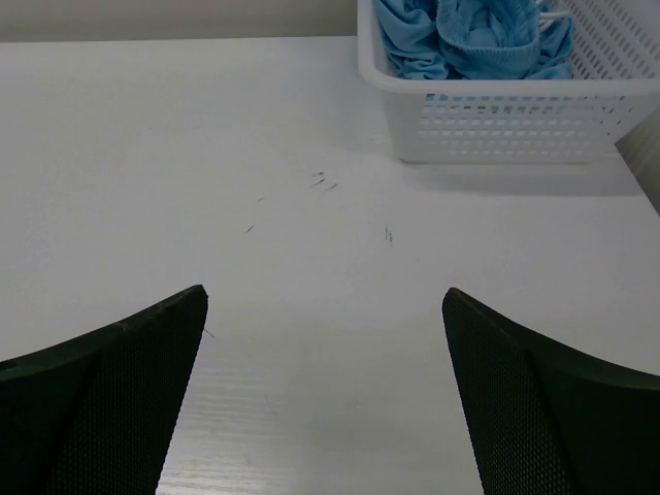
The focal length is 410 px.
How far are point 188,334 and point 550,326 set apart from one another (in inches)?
9.73

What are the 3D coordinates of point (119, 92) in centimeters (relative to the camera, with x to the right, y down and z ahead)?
(-26.4, -18.3, 48.0)

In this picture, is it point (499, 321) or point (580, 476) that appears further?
point (499, 321)

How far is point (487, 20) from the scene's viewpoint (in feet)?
1.515

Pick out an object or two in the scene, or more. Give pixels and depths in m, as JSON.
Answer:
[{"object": "basket", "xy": [516, 125], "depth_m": 0.328}]

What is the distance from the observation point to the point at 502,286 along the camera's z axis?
300mm

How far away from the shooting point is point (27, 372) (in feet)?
0.235

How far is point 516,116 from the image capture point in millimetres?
319

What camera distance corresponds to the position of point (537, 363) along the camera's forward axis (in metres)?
0.081

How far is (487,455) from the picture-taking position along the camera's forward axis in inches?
4.12

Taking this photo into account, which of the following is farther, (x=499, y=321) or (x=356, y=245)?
(x=356, y=245)

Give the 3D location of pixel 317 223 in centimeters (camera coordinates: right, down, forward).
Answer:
(-1.9, -1.8, 34.4)

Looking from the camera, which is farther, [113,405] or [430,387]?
[430,387]

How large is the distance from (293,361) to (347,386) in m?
0.039

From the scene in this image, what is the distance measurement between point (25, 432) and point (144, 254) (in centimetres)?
28.7

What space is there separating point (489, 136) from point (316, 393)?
25.0 cm

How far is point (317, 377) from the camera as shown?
0.864 feet

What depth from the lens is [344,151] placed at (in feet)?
1.311
